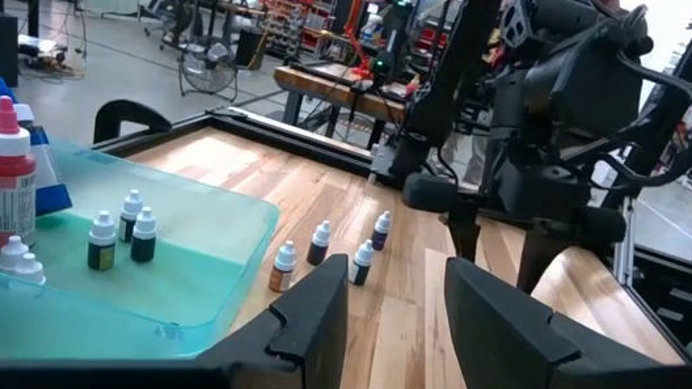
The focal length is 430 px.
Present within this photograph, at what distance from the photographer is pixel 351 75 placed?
2144mm

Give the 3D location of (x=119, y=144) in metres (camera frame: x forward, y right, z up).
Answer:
(0.576, -0.299, 0.066)

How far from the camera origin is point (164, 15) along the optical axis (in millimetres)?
4755

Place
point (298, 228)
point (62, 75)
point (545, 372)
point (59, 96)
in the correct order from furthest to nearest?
point (62, 75)
point (59, 96)
point (298, 228)
point (545, 372)

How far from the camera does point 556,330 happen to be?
66 millimetres

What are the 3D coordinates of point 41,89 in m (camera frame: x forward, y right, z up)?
(3.182, -2.209, 0.760)

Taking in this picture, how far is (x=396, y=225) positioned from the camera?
1.977 feet

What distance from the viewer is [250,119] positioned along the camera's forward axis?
2.824ft

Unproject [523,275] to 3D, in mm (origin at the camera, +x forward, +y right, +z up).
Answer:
(377, 162, -74)

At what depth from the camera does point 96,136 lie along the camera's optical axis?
62.7 cm

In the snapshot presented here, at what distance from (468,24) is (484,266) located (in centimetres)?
34.1

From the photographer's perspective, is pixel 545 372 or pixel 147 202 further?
pixel 147 202

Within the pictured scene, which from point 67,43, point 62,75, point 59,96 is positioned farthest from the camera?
point 67,43

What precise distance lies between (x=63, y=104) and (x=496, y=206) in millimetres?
3484

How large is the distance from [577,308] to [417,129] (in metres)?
0.360

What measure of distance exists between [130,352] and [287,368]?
216 mm

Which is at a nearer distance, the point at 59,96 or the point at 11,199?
the point at 11,199

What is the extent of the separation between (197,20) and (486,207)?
4.637m

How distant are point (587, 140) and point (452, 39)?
36.9 centimetres

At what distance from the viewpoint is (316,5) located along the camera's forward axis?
3.528 meters

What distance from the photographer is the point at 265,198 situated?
0.574 m

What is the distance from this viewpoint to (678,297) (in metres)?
0.742
